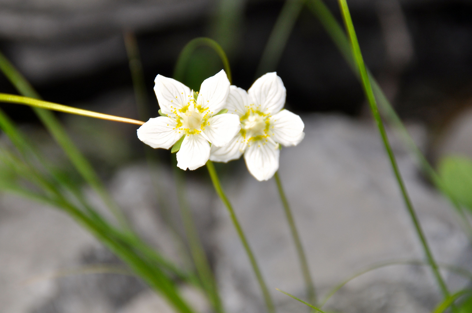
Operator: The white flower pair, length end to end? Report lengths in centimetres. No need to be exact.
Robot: ~4 cm.
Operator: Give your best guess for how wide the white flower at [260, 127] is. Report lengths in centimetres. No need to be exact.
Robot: ~3 cm.
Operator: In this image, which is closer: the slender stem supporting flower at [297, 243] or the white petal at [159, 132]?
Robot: The white petal.
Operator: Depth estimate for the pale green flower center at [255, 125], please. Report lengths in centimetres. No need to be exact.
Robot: ~12 cm.
